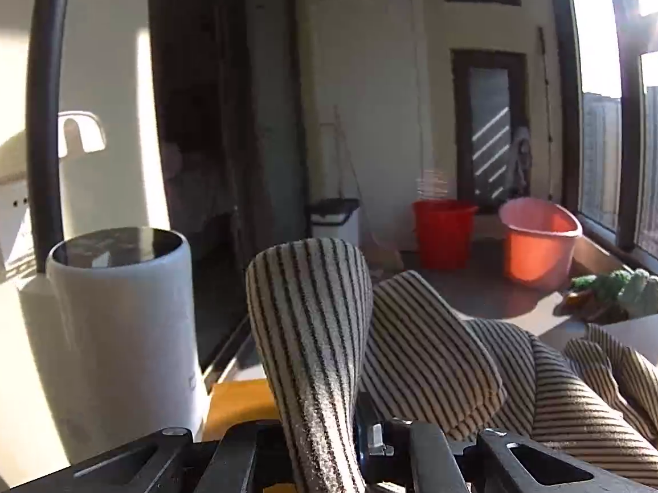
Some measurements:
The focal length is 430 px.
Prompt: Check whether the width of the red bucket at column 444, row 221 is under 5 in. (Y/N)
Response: N

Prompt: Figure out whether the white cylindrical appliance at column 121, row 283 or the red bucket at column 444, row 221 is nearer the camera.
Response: white cylindrical appliance

